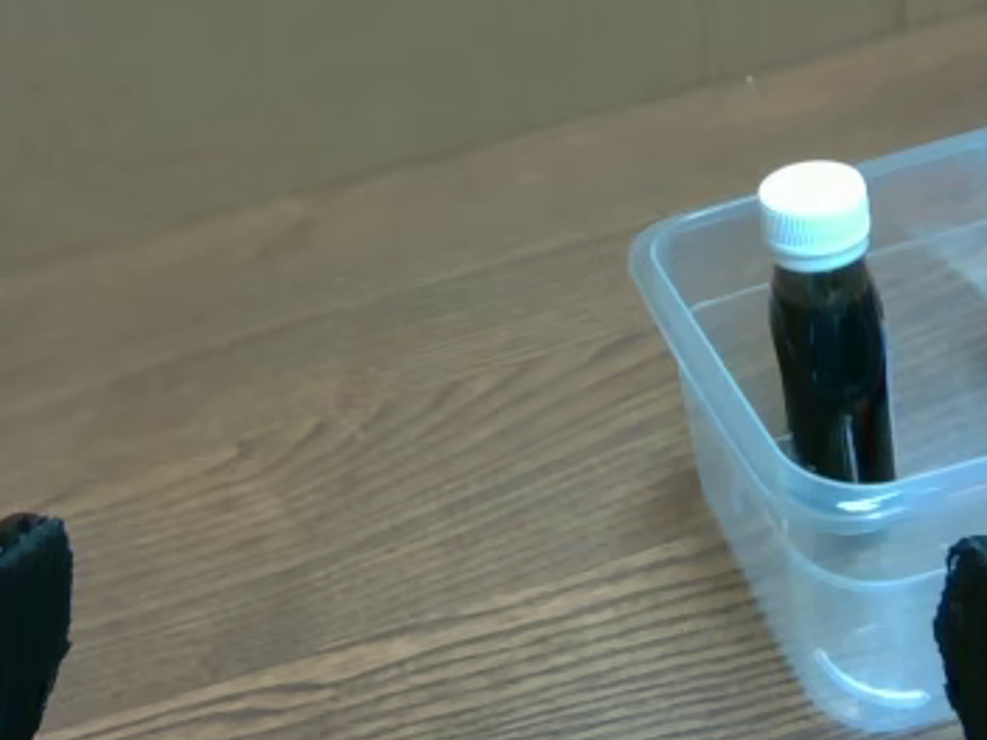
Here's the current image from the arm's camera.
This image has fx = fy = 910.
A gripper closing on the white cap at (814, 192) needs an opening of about 0.028 metres.
